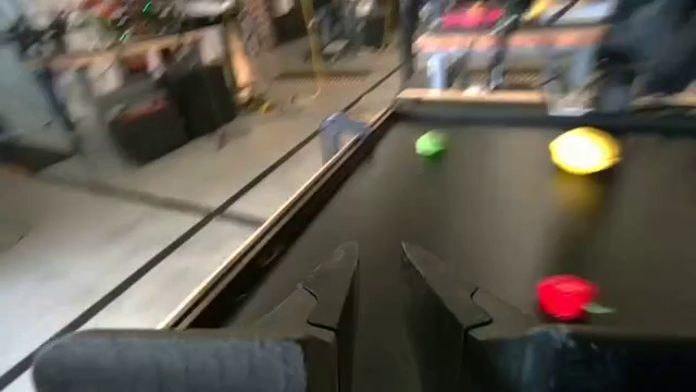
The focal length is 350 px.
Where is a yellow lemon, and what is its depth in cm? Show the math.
Location: (585, 150)
Edges: (584, 127), (584, 173)
Size in the image = 173 - 127 = 46 px
True size ≈ 5.8 cm
Distance = focal length × true size / size in the image = 350 × 5.8 / 46 = 44.1 cm
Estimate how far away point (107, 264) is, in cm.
177.6
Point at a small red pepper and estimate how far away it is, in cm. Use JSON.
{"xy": [567, 292], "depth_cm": 26.6}
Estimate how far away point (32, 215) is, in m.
2.326
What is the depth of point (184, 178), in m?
2.541
